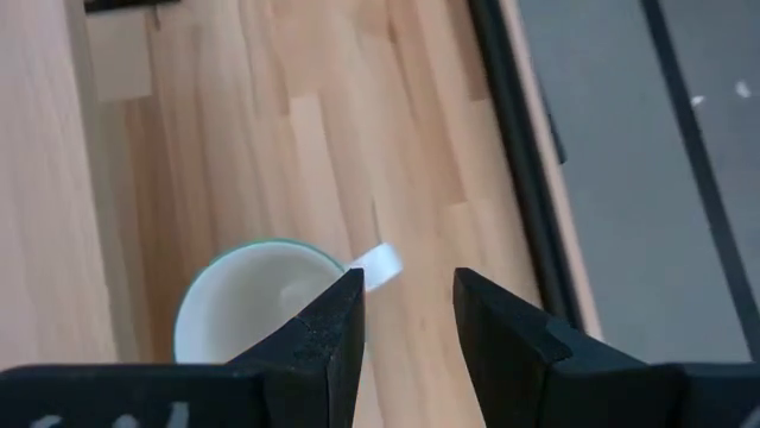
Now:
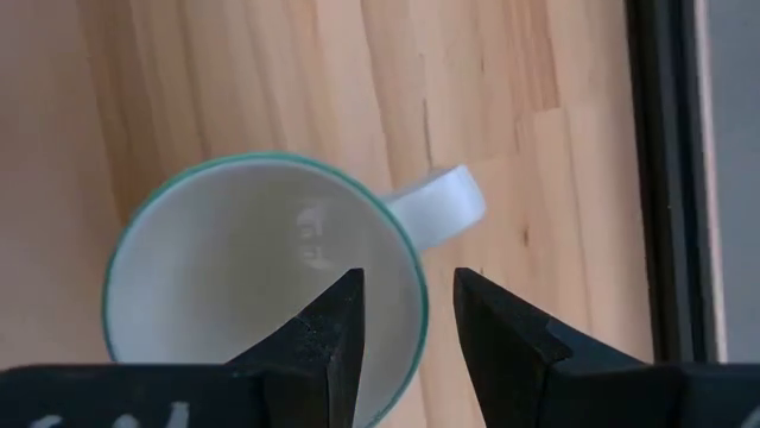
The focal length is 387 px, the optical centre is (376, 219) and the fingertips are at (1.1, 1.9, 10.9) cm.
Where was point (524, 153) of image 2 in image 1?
[444, 236]
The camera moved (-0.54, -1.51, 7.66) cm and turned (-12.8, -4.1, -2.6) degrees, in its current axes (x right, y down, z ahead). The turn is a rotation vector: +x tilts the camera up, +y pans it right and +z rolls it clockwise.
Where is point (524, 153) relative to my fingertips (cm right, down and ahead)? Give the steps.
Same point in image 1: (444, 236)
Lens distortion: small
With the camera's turn undone = (444, 236) rotated by (12.8, 4.1, 2.6) degrees = (475, 152)
Shift in x = 475 - 524 = -49 px
Pixels from centre = 475 - 376 = 99 px
Depth = (focal length * move right - pixels from centre * move ahead) / shift = (387 * (-0.54) - 99 * 7.66) / (-49) = (-208.98 - 758.34) / (-49) = -967.32 / (-49) = 19.7 cm
Right of the camera = (x - centre x) * depth / focal length = (524 - 376) * 19.7 / 387 = 7.5 cm
Down from the camera = (y - centre y) * depth / focal length = (153 - 219) * 19.7 / 387 = -3.4 cm
Offset = (right, down, depth) - fingertips = (7.5, -3.4, 19.7) - (1.1, 1.9, 10.9) = (6.4, -5.3, 8.8) cm
Between the fingers? no
